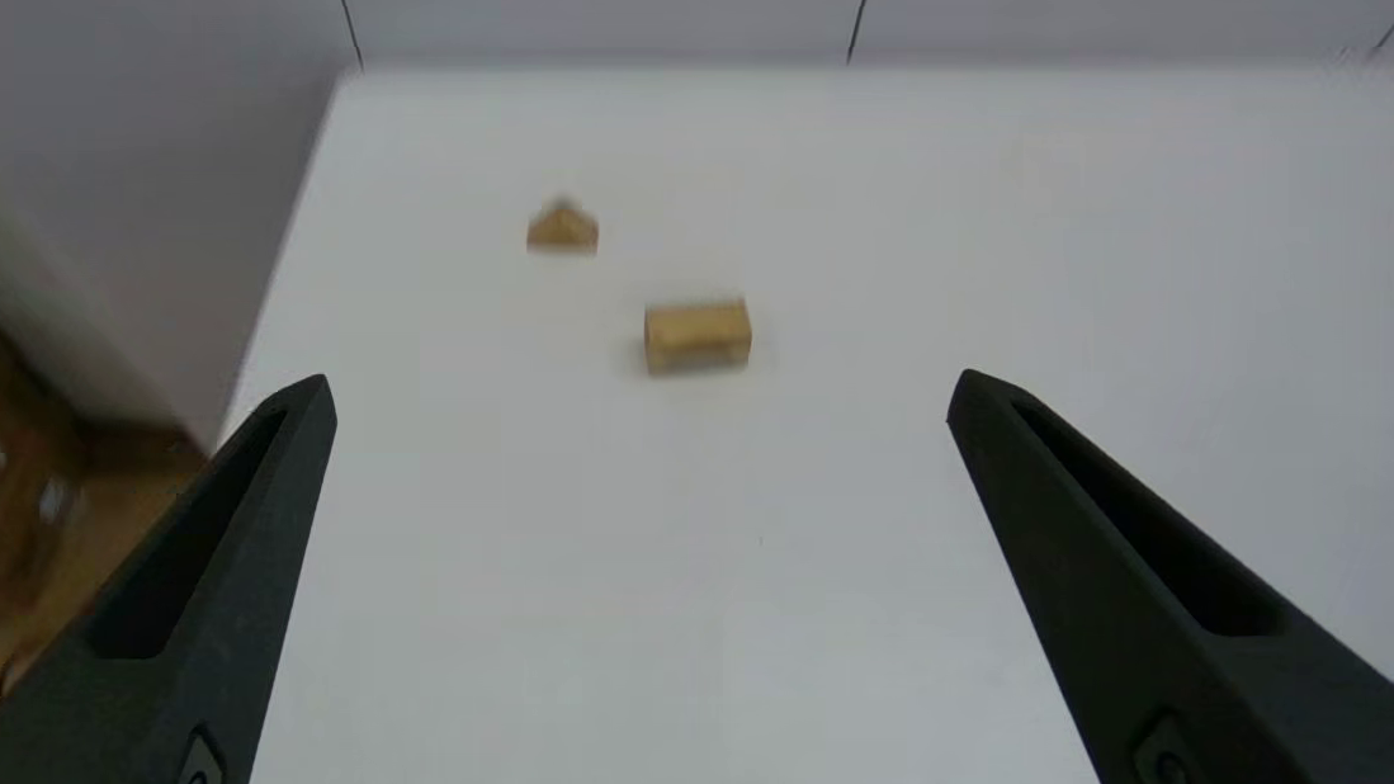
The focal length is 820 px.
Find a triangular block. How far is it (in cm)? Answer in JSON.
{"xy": [563, 227], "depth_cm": 54.5}
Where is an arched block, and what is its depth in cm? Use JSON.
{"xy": [697, 335], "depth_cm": 47.4}
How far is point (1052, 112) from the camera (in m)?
0.618
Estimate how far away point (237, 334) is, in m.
1.011
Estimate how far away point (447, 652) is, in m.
0.409
